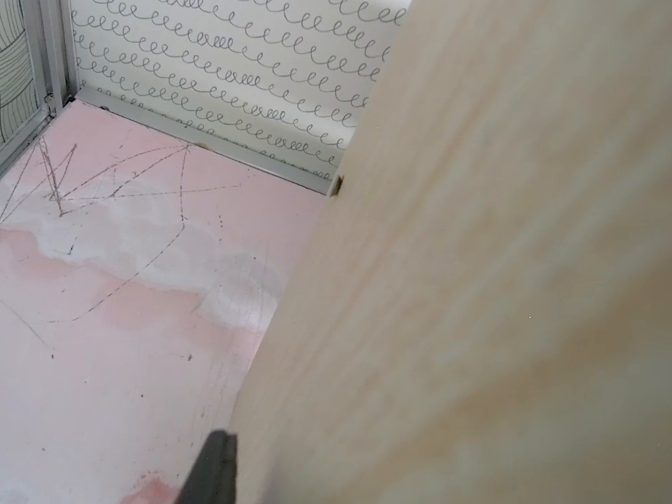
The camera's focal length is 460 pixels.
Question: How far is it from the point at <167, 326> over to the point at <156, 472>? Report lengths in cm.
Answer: 9.5 cm

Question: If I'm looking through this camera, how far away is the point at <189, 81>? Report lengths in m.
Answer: 0.459 m

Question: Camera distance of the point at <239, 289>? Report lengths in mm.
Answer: 397 mm

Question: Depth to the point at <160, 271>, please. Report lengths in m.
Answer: 0.382 m

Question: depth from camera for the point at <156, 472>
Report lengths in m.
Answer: 0.310 m

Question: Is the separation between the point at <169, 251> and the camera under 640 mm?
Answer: yes

